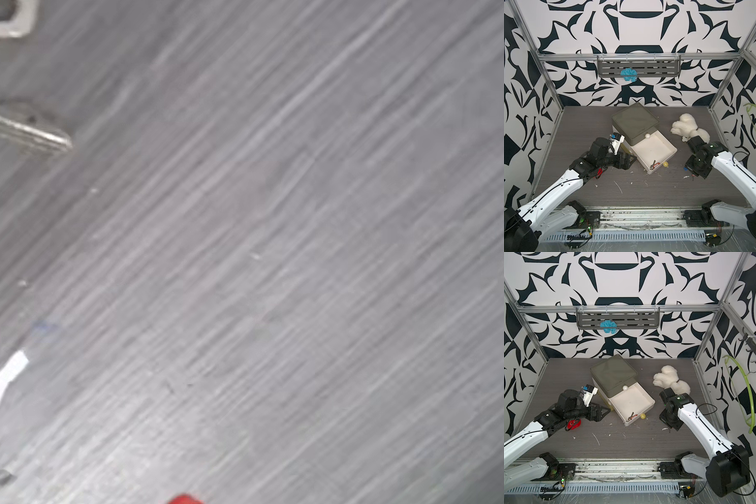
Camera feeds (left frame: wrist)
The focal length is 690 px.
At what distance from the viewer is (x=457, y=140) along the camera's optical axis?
0.196m

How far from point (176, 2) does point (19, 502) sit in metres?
0.125

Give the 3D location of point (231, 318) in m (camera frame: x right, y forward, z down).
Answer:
(-0.006, 0.187, 0.017)

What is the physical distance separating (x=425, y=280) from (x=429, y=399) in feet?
0.102

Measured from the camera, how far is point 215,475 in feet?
0.635

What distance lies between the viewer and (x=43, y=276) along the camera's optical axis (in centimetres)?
17.1

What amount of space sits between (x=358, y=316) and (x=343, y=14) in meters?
0.068

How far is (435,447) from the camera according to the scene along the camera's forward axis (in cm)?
21.0

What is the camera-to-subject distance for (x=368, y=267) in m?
0.195

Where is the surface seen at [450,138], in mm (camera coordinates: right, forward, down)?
(44, 195, -23)

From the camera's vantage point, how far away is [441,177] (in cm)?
19.6

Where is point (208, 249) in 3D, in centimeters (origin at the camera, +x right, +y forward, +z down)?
(-1.2, 18.2, 0.0)

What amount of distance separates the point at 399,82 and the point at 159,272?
0.225 ft

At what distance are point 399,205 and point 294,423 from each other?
0.191ft

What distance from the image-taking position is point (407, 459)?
0.683 feet

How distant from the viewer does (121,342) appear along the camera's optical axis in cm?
18.0

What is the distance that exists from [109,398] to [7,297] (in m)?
0.037

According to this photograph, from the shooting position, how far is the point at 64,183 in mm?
170
